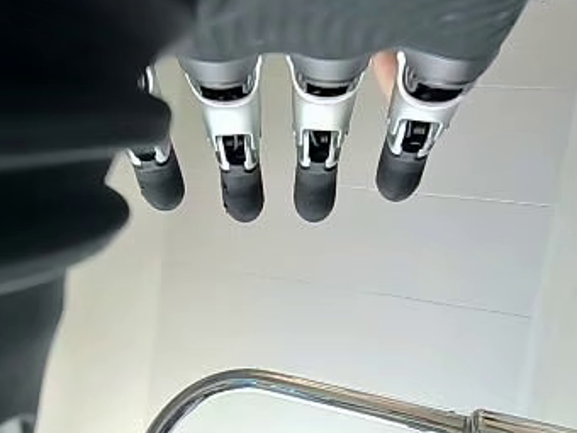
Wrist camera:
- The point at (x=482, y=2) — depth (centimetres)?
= 8
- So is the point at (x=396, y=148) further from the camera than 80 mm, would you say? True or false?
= true
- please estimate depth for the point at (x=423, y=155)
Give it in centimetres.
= 17
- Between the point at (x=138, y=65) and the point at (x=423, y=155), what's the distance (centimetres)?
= 12
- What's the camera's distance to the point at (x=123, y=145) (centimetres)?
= 7
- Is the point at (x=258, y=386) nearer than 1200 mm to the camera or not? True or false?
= true
